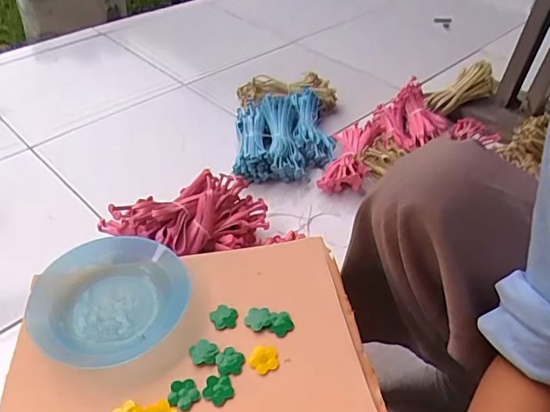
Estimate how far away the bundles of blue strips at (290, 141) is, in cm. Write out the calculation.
Edges: (237, 139), (334, 139)
Actual size ≈ 20.3 cm
Size in pixels = 334 − 237 = 97 px
Focal length ≈ 470 px
Distance from the camera = focal length × actual size ÷ size in pixels = 470 × 20.3 ÷ 97 = 98.4 cm
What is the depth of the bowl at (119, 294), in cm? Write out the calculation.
Edges: (26, 305), (188, 304)
Actual size ≈ 14.2 cm
Size in pixels = √((188 − 26)² + (305 − 304)²) = 162 px
Distance from the camera = focal length × actual size ÷ size in pixels = 470 × 14.2 ÷ 162 = 41.2 cm
